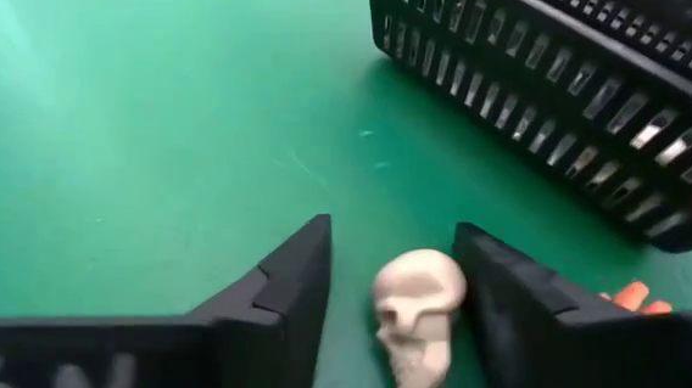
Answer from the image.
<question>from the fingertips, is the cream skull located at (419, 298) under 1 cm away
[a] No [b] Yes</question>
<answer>[a]</answer>
